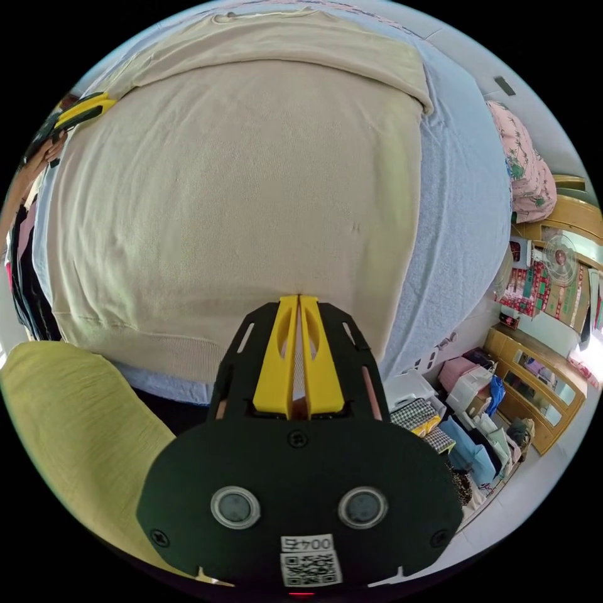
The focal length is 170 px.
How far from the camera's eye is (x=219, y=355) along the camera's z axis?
17.7 cm

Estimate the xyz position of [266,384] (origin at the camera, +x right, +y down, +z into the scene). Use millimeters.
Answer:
(-14, 32, 66)

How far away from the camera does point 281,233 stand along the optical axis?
14.9 cm

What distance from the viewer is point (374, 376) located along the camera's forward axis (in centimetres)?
6.8

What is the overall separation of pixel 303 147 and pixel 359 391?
191mm

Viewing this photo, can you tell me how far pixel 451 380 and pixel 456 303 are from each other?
6.261 ft

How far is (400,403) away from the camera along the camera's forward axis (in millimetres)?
843

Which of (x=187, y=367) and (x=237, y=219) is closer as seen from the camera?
(x=237, y=219)

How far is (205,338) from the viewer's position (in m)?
0.168

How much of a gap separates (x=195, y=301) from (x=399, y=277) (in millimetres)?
214

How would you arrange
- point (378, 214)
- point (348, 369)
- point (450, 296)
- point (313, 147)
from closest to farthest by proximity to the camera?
1. point (348, 369)
2. point (313, 147)
3. point (378, 214)
4. point (450, 296)

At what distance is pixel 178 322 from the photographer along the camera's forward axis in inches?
6.24

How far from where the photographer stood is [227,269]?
15.1 cm

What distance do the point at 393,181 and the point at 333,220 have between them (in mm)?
85

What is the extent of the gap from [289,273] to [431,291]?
0.195 m

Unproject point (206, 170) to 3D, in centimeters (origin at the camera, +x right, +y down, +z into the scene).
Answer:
(-8.8, -12.3, 11.8)

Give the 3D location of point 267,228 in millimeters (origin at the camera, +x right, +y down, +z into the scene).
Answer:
(-31, -67, 146)

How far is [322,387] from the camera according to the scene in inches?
2.55

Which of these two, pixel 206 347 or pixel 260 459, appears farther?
pixel 206 347

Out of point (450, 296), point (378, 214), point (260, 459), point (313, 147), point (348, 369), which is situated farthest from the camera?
point (450, 296)

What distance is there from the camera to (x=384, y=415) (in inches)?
2.15

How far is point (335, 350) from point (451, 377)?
2147mm

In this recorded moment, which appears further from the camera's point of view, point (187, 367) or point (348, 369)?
point (187, 367)
